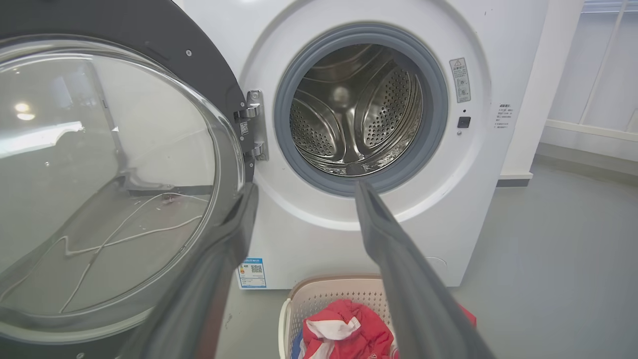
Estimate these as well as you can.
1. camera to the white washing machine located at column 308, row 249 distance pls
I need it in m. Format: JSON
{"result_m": 0.603}
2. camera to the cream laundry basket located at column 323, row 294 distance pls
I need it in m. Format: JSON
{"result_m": 0.566}
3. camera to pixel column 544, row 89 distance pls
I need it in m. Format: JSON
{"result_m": 1.012}
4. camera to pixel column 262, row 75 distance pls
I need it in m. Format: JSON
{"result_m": 0.454}
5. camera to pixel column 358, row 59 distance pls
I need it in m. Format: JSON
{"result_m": 0.739}
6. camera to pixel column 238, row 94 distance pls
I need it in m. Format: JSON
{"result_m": 0.408}
